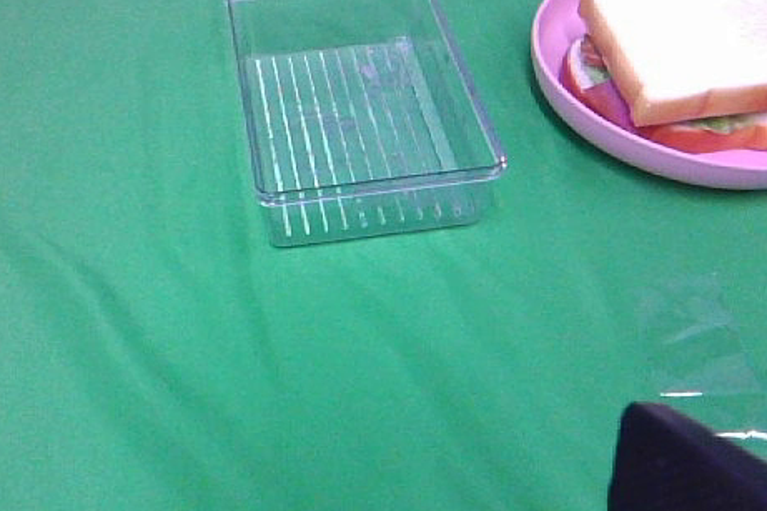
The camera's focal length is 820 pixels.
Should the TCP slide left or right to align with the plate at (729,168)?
Right.

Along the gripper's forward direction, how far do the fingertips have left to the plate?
327 millimeters.

